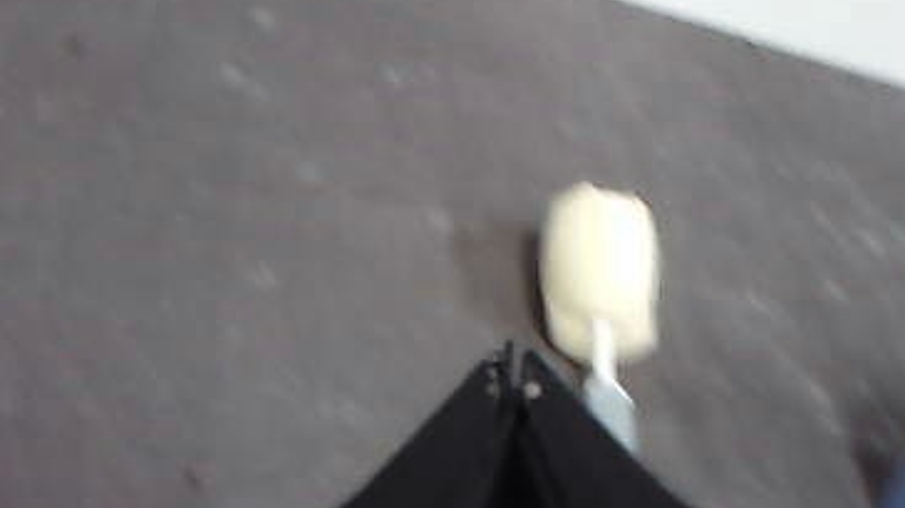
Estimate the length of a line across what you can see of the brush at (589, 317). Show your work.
Real size ≈ 4.9 cm
Edges: (546, 317), (655, 317)
Size in the image = 655 - 546 = 109 px
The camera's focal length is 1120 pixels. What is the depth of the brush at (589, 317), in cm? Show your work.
Distance from the camera = focal length * real size / size in the image = 1120 * 4.9 / 109 = 50.3 cm
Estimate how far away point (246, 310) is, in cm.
44.9
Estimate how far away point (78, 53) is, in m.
0.542
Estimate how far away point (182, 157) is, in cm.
51.0
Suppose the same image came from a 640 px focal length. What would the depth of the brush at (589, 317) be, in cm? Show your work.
Distance from the camera = focal length * real size / size in the image = 640 * 4.9 / 109 = 28.8 cm
